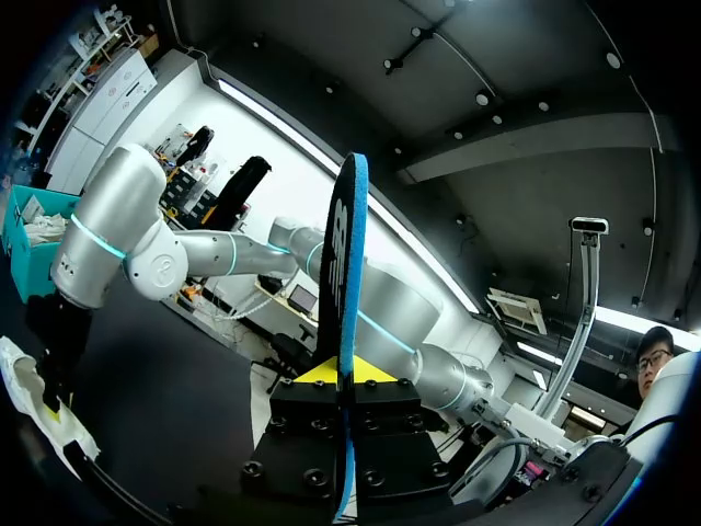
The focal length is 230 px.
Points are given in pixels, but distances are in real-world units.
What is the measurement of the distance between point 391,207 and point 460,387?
3.100 metres

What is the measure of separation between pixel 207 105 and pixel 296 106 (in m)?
1.478

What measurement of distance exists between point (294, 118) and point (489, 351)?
548.2 cm

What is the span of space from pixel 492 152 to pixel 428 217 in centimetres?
178.4

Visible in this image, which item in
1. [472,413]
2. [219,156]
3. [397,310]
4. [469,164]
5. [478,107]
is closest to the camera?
[397,310]

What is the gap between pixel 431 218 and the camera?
3.398 metres

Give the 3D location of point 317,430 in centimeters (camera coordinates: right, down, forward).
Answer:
(-1.1, 5.6, 6.6)

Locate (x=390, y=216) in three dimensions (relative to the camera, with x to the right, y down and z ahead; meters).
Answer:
(0.608, -0.759, 3.260)

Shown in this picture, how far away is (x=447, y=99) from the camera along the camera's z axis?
67.96 inches

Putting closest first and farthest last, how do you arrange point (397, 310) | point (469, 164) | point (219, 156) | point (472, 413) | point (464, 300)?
point (397, 310)
point (472, 413)
point (469, 164)
point (219, 156)
point (464, 300)

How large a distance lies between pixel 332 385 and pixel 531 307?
3.608 meters

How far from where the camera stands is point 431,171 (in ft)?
8.227

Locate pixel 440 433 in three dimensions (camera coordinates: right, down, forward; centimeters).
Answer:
(187.0, 333.1, 354.2)

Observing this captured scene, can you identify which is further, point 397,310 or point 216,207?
point 216,207

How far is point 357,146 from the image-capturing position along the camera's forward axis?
2889 mm

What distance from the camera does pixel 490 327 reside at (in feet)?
13.814

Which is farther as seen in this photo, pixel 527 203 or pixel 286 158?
pixel 286 158

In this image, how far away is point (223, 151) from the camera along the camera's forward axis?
2.599 meters

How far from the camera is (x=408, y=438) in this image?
6.1 centimetres

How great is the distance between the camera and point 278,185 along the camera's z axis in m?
2.950

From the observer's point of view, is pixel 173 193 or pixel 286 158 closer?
pixel 173 193

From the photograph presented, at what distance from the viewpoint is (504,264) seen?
3377 mm

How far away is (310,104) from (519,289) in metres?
4.241
